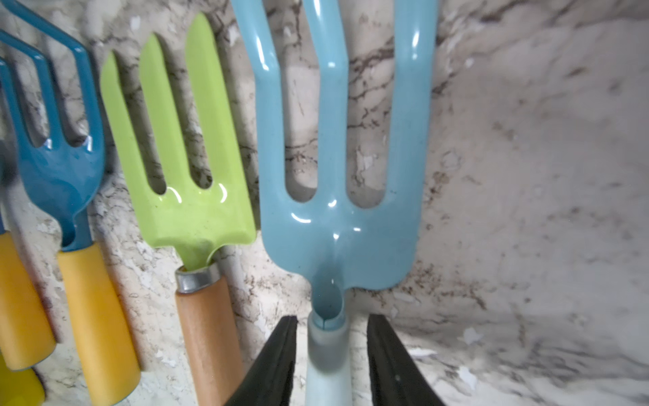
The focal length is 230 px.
By how much should the gripper move forward to bring its tips level with the brown handle @ (206, 313)?
0.9 cm
Compute the lateral displacement of the brown handle @ (206, 313) from the center of the fingertips.
Left: 5.6 cm
